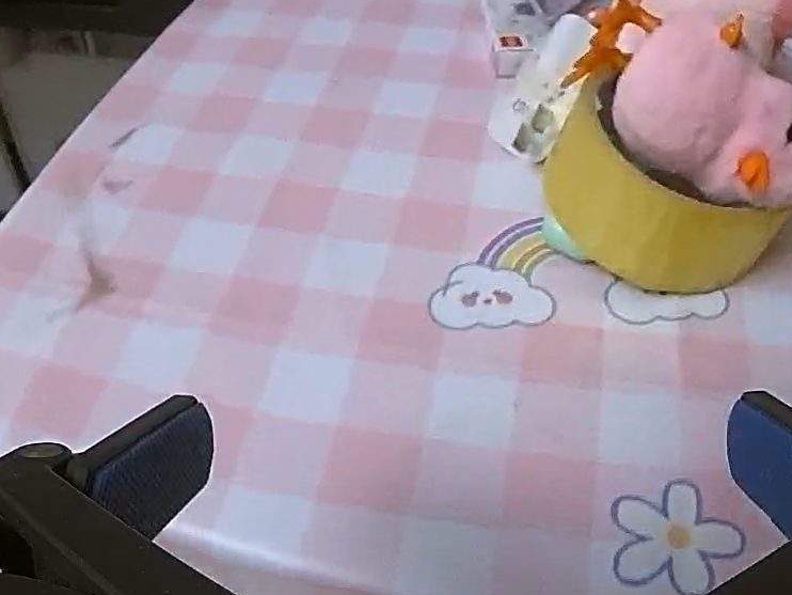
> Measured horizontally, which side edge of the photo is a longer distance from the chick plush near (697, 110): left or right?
Left.
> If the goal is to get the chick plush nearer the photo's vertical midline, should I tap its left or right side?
Right.
